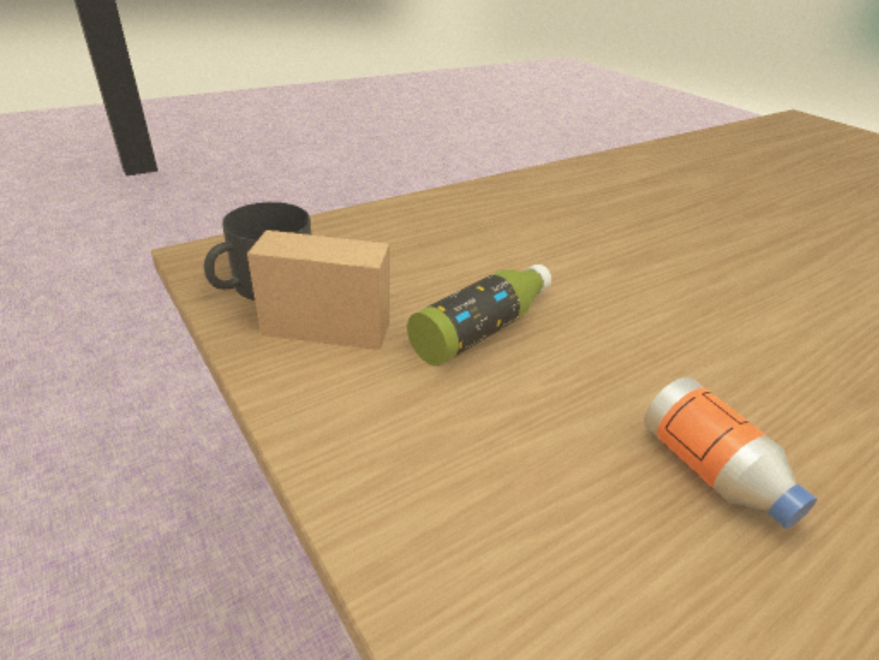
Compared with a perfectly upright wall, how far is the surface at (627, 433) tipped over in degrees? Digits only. 90
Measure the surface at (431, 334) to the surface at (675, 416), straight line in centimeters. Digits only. 21.6
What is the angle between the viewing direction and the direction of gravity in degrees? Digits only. 53
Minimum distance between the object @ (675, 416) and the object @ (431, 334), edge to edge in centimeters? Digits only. 16.2
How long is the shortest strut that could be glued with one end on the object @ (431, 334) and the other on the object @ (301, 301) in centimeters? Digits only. 2.5
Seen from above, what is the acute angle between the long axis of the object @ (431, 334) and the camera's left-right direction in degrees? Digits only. 44
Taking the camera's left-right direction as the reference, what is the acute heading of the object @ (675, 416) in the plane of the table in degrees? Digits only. 61
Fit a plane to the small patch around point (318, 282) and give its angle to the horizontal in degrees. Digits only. 90
